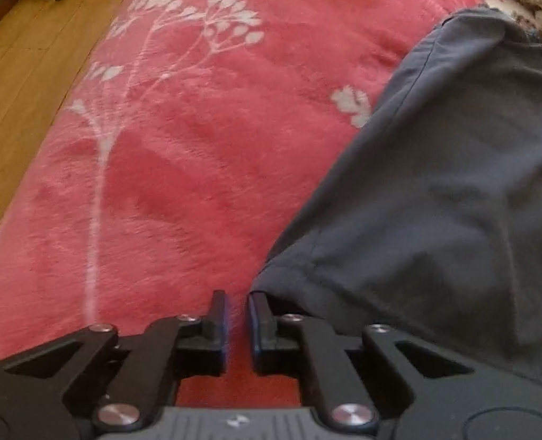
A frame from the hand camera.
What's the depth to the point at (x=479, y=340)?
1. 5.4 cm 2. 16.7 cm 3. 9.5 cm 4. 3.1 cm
2. 16.7 cm
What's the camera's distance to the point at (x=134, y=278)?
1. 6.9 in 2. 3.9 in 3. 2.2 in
1. 6.9 in
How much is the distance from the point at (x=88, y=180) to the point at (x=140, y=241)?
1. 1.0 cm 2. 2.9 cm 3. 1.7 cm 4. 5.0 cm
4. 5.0 cm
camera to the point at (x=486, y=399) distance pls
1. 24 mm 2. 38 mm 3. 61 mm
3. 61 mm
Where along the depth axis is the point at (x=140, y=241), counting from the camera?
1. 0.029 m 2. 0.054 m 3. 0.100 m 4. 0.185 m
4. 0.185 m
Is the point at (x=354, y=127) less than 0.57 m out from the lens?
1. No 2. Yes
2. Yes
